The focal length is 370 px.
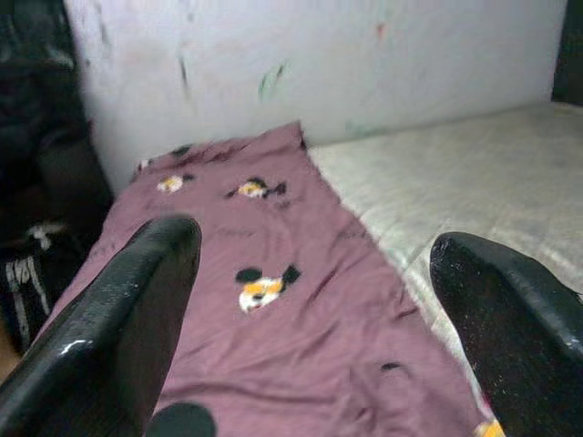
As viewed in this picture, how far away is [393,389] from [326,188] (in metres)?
0.679

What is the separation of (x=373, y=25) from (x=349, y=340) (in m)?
1.171

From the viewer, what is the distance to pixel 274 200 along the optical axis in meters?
1.029

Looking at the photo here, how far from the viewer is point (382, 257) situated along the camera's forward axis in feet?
2.373

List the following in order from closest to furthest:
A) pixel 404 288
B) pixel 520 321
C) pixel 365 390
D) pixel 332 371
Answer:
pixel 520 321, pixel 365 390, pixel 332 371, pixel 404 288

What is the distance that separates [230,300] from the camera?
0.684m

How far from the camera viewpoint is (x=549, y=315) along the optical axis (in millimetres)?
61

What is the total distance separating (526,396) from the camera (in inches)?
2.63

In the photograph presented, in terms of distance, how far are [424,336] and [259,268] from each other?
353 mm

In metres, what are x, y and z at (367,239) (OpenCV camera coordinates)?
(0.153, 0.047, 0.791)

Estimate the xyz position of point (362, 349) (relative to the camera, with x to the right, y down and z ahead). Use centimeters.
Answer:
(9.5, 18.6, 53.0)

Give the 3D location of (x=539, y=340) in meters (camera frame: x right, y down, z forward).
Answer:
(0.041, 0.021, 0.062)

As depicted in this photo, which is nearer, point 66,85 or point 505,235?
point 505,235

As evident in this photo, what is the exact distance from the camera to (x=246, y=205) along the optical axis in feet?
3.359

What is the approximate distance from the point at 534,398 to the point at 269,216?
0.891 m

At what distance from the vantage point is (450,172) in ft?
3.541

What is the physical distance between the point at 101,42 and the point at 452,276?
145.3 centimetres

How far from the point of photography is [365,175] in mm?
1145

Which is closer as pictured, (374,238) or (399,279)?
(399,279)

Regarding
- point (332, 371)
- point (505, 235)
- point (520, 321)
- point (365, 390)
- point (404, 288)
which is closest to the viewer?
point (520, 321)

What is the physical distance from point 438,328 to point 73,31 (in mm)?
1371

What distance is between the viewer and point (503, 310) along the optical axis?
72mm
